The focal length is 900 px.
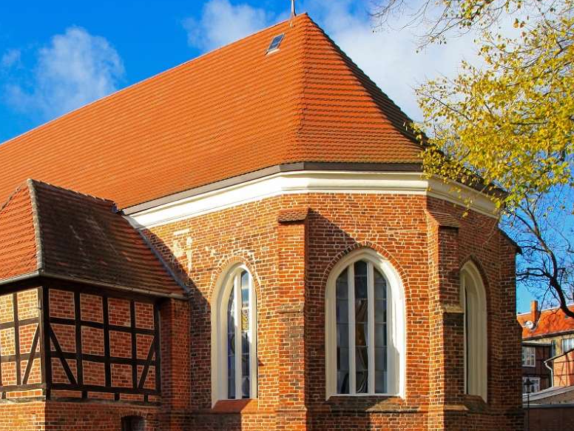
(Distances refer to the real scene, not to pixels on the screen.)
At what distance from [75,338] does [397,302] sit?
19.9 feet

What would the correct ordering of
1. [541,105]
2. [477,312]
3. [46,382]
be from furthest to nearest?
[477,312] > [46,382] > [541,105]

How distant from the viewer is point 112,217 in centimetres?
1933

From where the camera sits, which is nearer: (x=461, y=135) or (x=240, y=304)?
(x=461, y=135)

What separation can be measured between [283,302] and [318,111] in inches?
171

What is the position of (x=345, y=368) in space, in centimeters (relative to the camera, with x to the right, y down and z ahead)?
(107, 285, 1700)

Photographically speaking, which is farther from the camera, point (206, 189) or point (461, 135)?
point (206, 189)

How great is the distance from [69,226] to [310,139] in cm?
502

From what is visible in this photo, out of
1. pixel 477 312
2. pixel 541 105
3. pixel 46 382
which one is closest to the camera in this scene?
pixel 541 105

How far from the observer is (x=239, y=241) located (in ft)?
58.0

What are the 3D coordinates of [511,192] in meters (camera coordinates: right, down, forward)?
(3.23, -0.33, 13.58)

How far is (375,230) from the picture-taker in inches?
679

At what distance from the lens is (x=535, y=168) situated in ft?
41.3

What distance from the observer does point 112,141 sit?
2313cm

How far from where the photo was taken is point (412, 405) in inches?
660

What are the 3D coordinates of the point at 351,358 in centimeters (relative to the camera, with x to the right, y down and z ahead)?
(120, 266, 1701)

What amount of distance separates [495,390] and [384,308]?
330 cm

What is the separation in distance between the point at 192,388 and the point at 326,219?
174 inches

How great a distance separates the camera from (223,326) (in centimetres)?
1802

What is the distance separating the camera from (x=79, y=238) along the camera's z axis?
17400 millimetres

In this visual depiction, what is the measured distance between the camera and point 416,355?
16950 millimetres

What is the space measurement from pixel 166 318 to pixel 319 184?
165 inches
